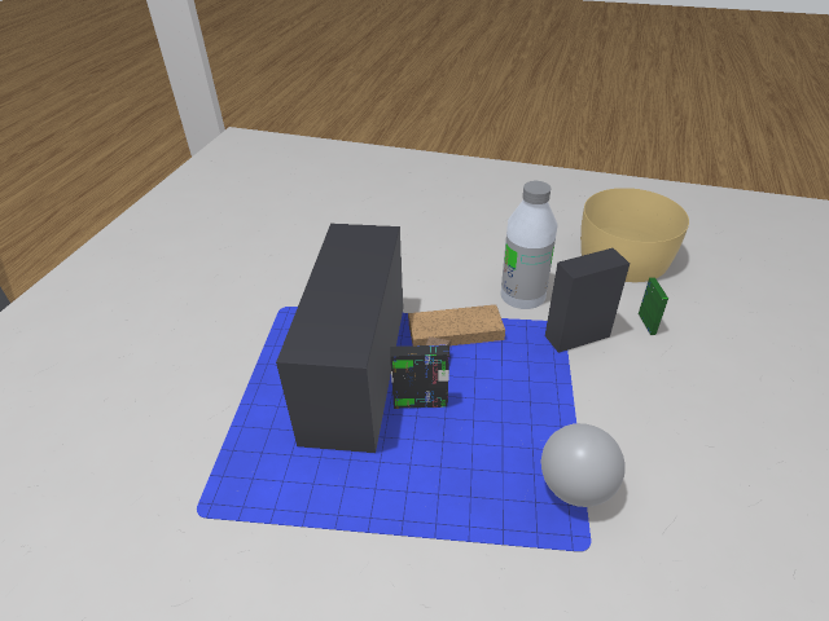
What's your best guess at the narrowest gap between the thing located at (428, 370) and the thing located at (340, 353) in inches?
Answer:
Approx. 0.3 inches
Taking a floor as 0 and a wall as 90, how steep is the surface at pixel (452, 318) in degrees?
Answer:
Approx. 0 degrees
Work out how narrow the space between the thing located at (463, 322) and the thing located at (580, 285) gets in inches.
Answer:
Approx. 1.9 inches
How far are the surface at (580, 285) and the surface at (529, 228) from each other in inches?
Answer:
Approx. 3.7 inches
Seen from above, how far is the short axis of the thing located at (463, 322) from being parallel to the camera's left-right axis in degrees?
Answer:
Approx. 83 degrees
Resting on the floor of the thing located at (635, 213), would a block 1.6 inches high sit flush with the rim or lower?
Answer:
Yep
